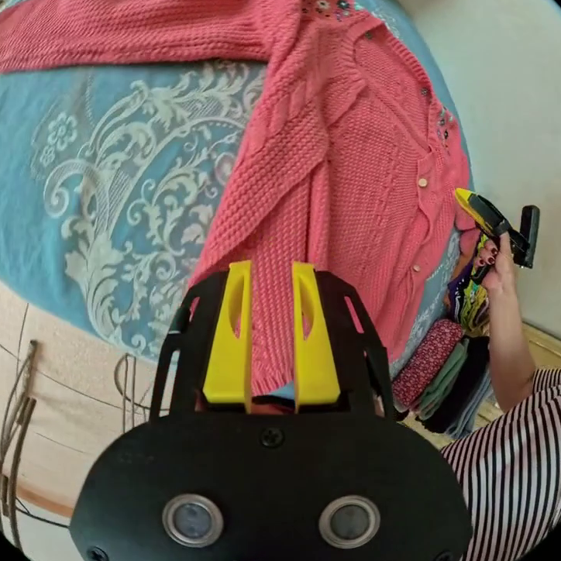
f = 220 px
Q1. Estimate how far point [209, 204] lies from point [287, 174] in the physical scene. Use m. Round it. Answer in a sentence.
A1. The distance from point [287, 174] to point [209, 204] is 0.10 m.

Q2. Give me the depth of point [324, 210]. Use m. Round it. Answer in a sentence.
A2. The estimated depth of point [324, 210] from the camera is 0.27 m.

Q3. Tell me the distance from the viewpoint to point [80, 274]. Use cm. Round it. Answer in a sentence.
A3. The depth of point [80, 274] is 18 cm.

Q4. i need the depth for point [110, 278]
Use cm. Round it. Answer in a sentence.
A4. From where the picture was taken, point [110, 278] is about 20 cm away.

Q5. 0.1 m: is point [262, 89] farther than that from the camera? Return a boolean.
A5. true

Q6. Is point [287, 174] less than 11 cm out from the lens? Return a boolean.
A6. false

